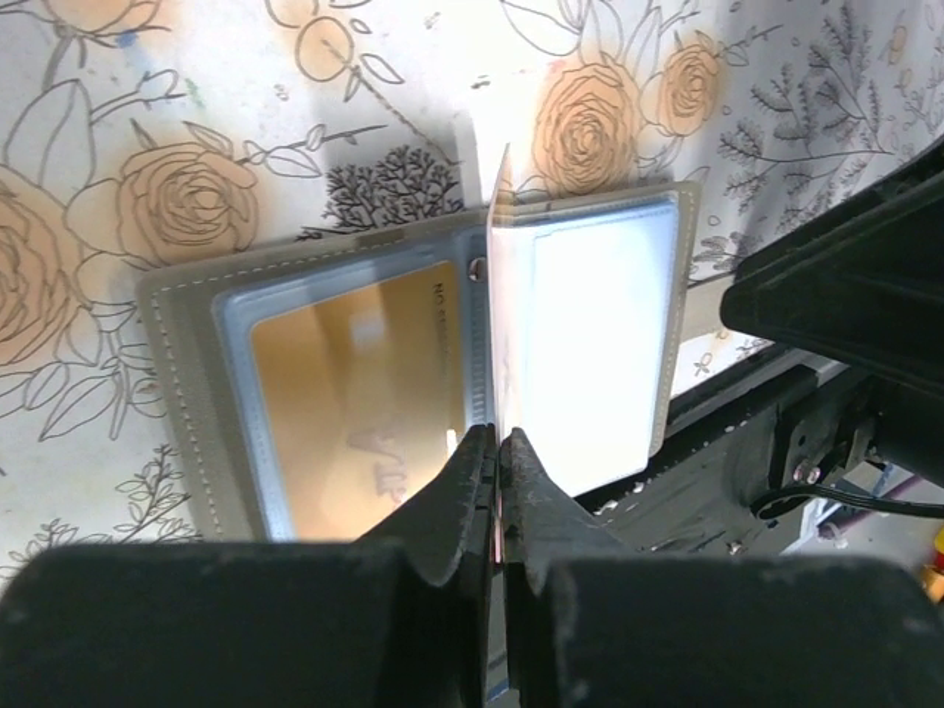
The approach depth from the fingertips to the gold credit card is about 1.8 cm.
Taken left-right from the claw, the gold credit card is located 3.4 cm to the left.
